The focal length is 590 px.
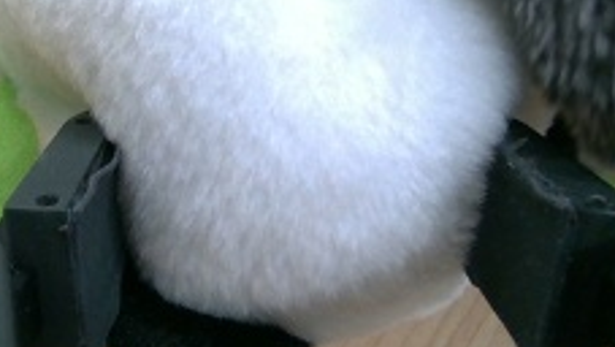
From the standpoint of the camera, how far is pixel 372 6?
9.7cm

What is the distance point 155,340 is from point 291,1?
0.202 ft

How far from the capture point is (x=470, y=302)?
176 mm

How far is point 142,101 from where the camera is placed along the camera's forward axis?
0.272 ft

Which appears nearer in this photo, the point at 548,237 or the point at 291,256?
the point at 548,237

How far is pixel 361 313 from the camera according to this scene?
4.15 inches

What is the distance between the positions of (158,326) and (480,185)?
0.055 m

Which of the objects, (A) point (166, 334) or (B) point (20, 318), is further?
(A) point (166, 334)

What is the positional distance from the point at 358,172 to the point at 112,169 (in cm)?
3.9

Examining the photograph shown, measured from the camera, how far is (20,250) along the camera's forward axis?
0.226 ft

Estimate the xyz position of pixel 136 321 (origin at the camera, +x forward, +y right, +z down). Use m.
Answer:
(0.091, -0.027, 0.023)

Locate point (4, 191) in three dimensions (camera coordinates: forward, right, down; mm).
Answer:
(136, -75, 5)

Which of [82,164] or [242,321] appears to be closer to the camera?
[82,164]

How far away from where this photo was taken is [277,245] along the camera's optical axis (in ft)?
0.319

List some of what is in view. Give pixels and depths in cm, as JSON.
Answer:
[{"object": "panda", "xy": [226, 74], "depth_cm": 9.3}]

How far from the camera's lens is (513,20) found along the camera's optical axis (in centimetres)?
10.0

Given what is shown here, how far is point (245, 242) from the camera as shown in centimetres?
9.8

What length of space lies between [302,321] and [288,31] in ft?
0.162
